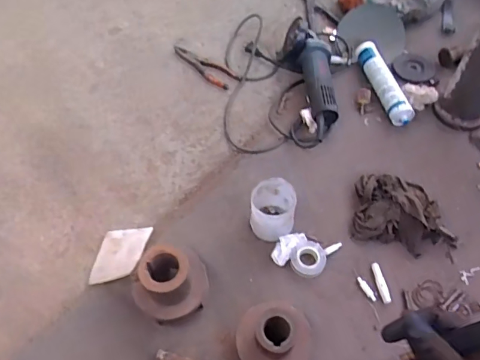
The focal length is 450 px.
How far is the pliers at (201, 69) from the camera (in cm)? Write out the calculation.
Edge pixels: (174, 49), (240, 80)
True size parallel to the image plane ≈ 17.7 cm
Apparent size = sqrt((240 - 174)^2 + (80 - 49)^2) = 73 px
Distance from the camera = focal length * true size / apparent size = 450 * 17.7 / 73 = 109.1 cm
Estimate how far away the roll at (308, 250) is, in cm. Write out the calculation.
Edge pixels: (308, 240), (308, 277)
True size parallel to the image plane ≈ 6.4 cm
Apparent size = 277 - 240 = 37 px
Distance from the camera = focal length * true size / apparent size = 450 * 6.4 / 37 = 77.8 cm
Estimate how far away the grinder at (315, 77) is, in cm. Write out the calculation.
Edge pixels: (289, 26), (337, 120)
True size parallel to the image plane ≈ 23.3 cm
Apparent size = sqrt((337 - 289)^2 + (120 - 26)^2) = 106 px
Distance from the camera = focal length * true size / apparent size = 450 * 23.3 / 106 = 98.9 cm
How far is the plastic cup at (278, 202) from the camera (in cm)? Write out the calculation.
Edge pixels: (273, 177), (273, 242)
True size parallel to the image plane ≈ 11.3 cm
Apparent size = 242 - 177 = 65 px
Distance from the camera = focal length * true size / apparent size = 450 * 11.3 / 65 = 78.2 cm
